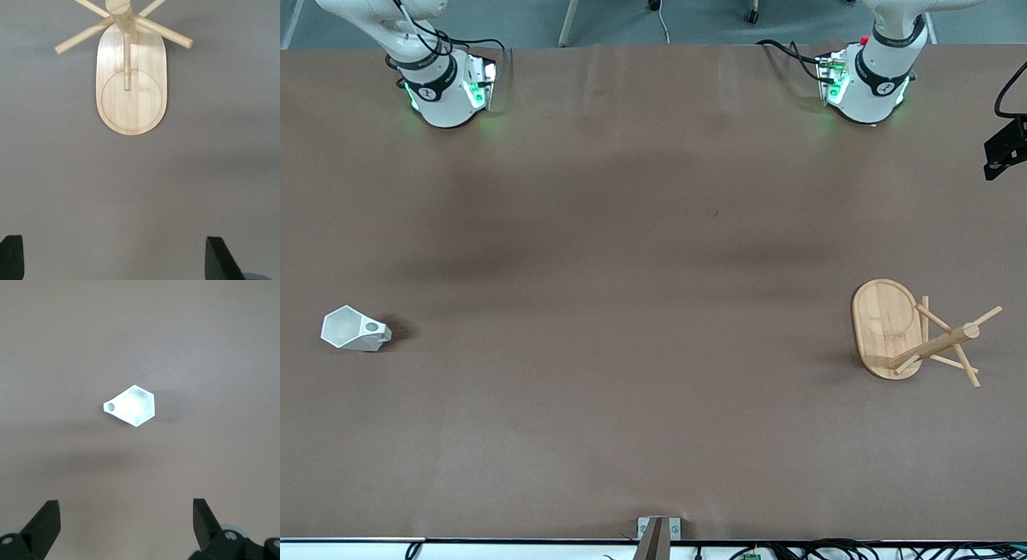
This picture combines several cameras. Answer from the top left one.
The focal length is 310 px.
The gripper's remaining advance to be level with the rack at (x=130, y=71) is 32.6 centimeters.
